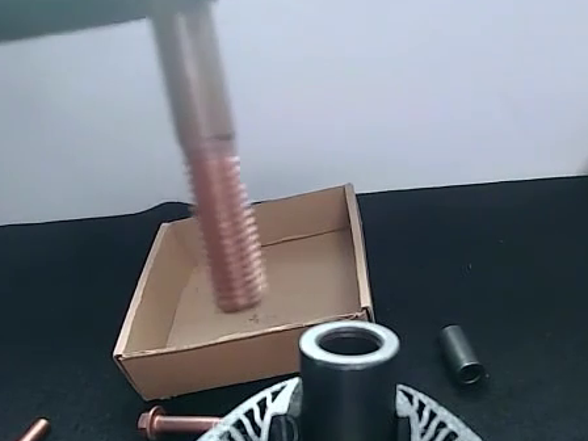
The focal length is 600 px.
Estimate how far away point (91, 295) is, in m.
0.521
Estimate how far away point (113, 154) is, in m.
0.566
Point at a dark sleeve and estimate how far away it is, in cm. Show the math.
Position in the image: (349, 428)
Endpoints: (299, 421), (397, 421)
Size in pixels = 397 − 299 = 98 px
True size ≈ 2.0 cm
Depth = focal length × true size ÷ size in pixels = 600 × 2.0 ÷ 98 = 12.2 cm
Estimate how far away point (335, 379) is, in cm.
11.3
